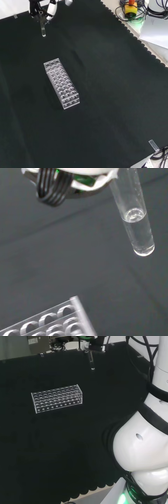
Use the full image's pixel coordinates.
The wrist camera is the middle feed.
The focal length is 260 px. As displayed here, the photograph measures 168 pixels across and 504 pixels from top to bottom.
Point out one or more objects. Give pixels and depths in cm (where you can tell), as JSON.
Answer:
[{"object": "rack", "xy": [38, 335], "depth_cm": 36.7}, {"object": "test tube", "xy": [136, 224]}]

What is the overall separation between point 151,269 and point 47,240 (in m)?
0.186

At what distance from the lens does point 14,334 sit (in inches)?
14.70

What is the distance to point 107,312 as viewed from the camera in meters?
0.379

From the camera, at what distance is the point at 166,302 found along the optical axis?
0.380 m

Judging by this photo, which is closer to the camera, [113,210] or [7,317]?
[7,317]

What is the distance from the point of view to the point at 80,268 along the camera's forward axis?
0.432m

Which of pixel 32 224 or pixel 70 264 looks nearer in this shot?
pixel 70 264

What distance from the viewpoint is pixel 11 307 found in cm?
40.2

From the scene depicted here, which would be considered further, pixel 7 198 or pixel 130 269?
pixel 7 198

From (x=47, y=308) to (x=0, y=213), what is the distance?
25.1 centimetres

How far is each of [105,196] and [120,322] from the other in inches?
10.32

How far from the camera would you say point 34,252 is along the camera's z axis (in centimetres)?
46.6

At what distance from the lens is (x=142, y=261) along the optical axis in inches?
16.80

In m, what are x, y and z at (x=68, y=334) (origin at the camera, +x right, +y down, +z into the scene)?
(-0.021, 0.113, 0.361)

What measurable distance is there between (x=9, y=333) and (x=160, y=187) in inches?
14.96

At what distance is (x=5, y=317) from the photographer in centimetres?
39.4

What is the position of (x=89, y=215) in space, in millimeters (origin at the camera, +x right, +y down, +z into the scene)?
(10, -70, 505)
